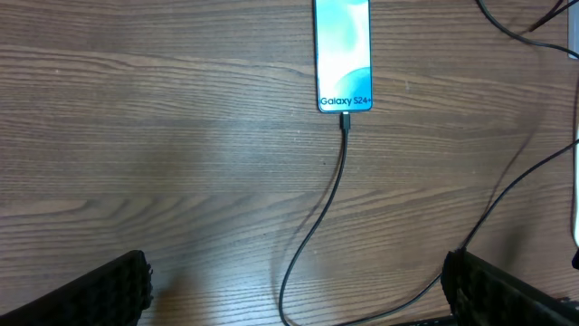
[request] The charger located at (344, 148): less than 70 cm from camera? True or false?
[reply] true
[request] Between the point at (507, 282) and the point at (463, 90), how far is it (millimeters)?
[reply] 437 mm
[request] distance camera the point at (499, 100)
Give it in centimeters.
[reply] 45.2 cm
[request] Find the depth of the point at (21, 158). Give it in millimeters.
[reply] 308 mm
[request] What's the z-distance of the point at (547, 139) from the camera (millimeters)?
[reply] 483 mm
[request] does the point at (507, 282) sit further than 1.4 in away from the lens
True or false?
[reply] true
